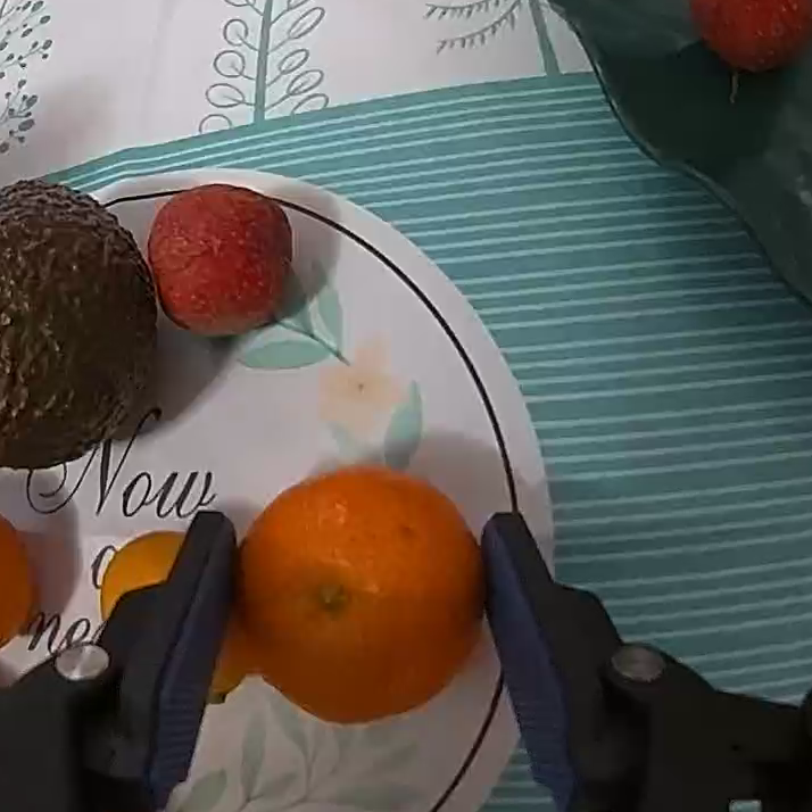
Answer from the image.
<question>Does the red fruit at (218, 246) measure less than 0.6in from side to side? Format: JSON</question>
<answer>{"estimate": false}</answer>
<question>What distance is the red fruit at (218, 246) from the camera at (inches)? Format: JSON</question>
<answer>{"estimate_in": 5.5}</answer>
